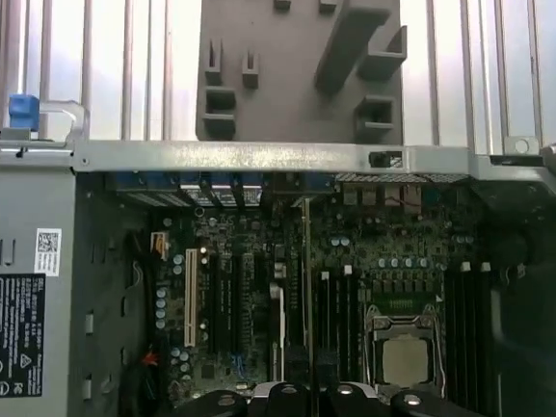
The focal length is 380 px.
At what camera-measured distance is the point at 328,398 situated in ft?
0.357

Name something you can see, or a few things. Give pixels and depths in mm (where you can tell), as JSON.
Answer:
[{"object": "ram", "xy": [306, 271]}, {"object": "socket", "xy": [405, 353], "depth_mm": 350}]

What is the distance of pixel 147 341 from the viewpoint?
0.335 metres

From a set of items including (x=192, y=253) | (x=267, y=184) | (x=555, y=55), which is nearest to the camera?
(x=267, y=184)

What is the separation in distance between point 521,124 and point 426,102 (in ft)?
0.358

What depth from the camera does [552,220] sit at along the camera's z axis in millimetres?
293

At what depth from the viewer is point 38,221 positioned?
20.7 centimetres

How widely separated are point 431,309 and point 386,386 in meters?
0.084

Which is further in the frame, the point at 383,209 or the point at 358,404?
the point at 383,209

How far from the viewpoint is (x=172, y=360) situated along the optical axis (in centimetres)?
33.4

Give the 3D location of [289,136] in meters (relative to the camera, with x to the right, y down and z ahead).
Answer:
(0.012, -0.072, 0.384)

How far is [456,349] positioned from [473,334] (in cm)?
2.2

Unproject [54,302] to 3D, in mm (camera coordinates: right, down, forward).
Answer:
(-120, 51, 204)

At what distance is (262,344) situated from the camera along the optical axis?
1.146 ft

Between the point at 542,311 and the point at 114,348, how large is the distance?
0.336 meters

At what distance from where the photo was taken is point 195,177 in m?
0.239

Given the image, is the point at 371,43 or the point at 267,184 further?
the point at 371,43

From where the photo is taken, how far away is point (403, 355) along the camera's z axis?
350 mm
